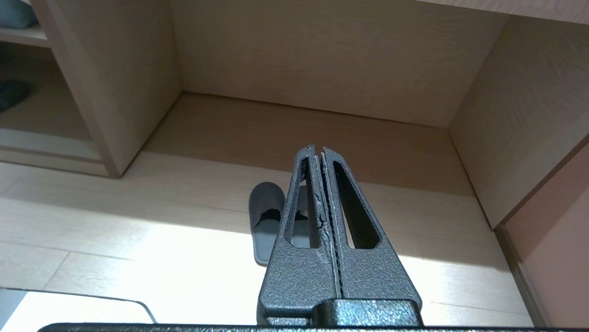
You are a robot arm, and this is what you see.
Of the spot at (464, 114) and the spot at (514, 90), the camera is closer to the spot at (514, 90).
In this photo, of the spot at (244, 79) and the spot at (226, 157), the more distant one is the spot at (244, 79).
Measured in 3D, the distance from the spot at (537, 168) to the spot at (226, 157) is 92cm.
The spot at (436, 38) has a depth from the camera of 103cm.
